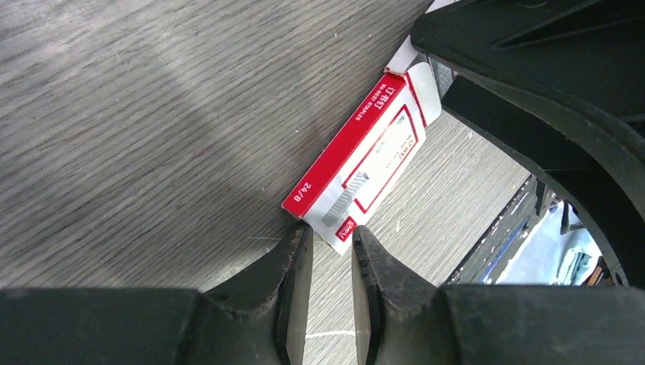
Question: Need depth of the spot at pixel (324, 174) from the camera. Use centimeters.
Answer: 13.7 cm

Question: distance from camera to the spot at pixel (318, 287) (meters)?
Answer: 0.175 m

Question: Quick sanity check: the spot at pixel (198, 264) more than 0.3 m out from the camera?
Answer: no

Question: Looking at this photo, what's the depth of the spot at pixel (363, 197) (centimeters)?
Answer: 14.9 cm

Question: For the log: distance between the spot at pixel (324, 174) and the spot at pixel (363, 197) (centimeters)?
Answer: 2.2 cm

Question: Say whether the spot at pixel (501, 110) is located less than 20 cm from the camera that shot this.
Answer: yes

